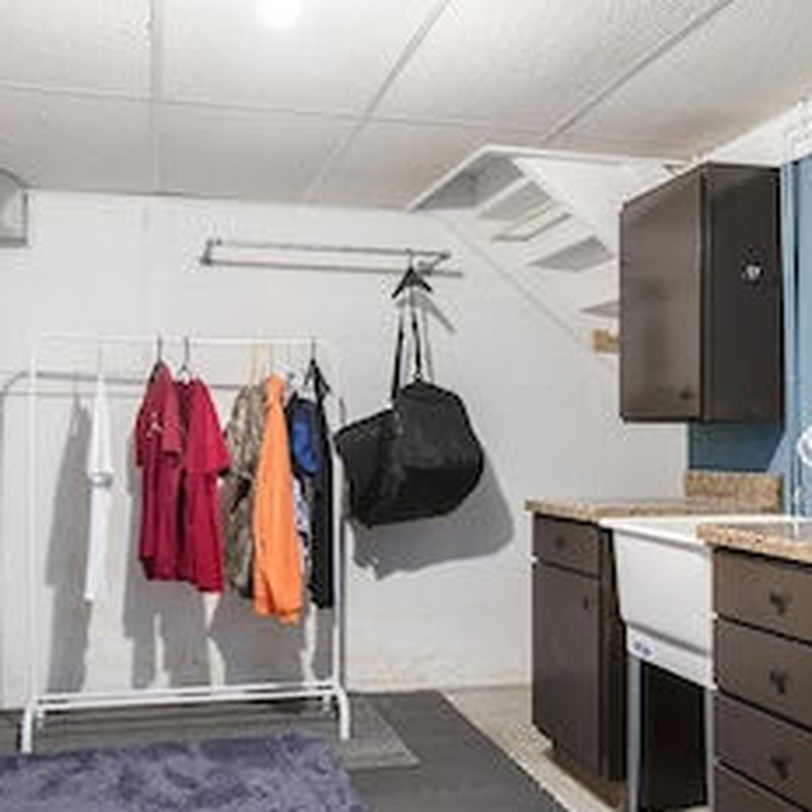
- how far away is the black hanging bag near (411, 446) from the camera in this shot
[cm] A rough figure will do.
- about 377 cm
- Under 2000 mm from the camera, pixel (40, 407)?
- nope
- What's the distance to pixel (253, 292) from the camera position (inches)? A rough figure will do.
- about 162 in
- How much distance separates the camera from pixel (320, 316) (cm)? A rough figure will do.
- about 419 cm
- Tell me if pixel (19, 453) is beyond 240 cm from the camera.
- yep
